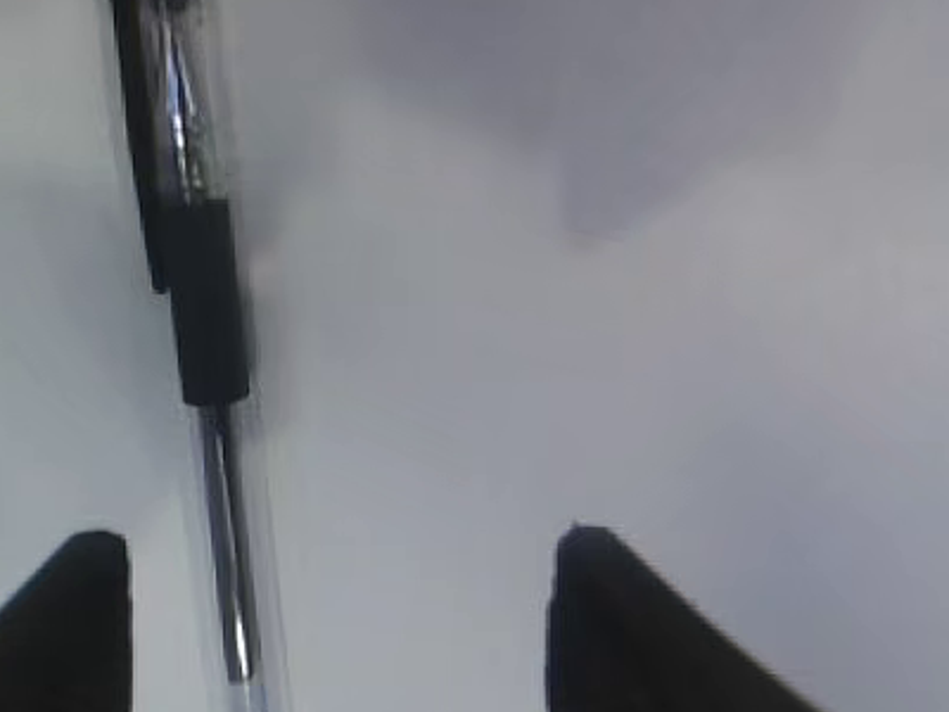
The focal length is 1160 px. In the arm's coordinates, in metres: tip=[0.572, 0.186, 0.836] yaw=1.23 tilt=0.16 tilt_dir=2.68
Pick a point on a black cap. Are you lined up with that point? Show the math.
Black cap: pixel (195, 369)
Spot straight below the gripper: (331, 435)
Offset right in the image ≈ -0.020 m
Offset up in the image ≈ 0.012 m
Image right, in the arm's axes = (cos(yaw), sin(yaw)) = (cos(1.23), sin(1.23)) = (0.334, 0.942)
Image up, in the arm's axes = (-sin(yaw), cos(yaw)) = (-0.942, 0.334)
Move = offset right * image right + offset up * image up = -0.020 * (0.334, 0.942) + 0.012 * (-0.942, 0.334) = (-0.018, -0.015) m
New position = tip + move = (0.572, 0.186) + (-0.018, -0.015) = (0.554, 0.171) m
Length of the move = sqrt((-0.018)^2 + (-0.015)^2) = 0.023 m
Lined up (within 0.02 m)? 0.023 >= 0.02, so no
